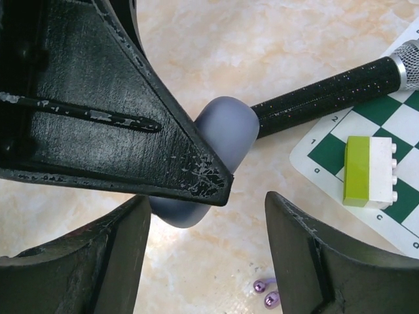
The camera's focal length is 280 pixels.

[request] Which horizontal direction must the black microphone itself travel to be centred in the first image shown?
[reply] left
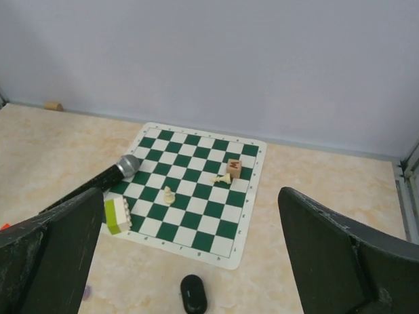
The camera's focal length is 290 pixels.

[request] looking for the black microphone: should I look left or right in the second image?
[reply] left
